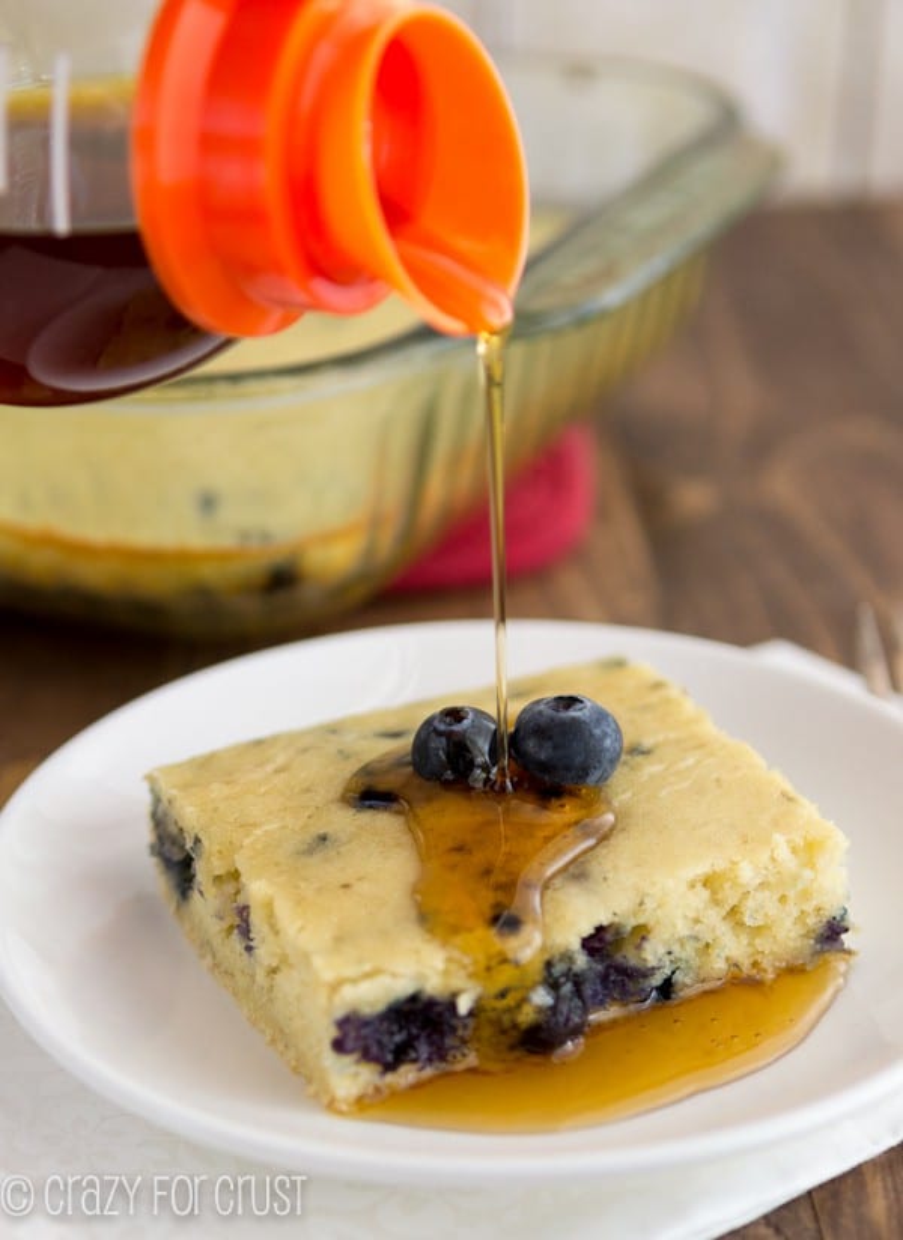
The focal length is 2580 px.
[request] Can you tell me which is farther away, the pouring syrup stream or the pink cloth under dish?
[reply] Probably the pink cloth under dish.
[request] Nearer to camera: point <548, 88>, or point <23, 893>?
[reply] It looks like point <23, 893> is nearer.
[request] Is point <778, 334> further away from the camera than point <342, 518>?
[reply] Yes.
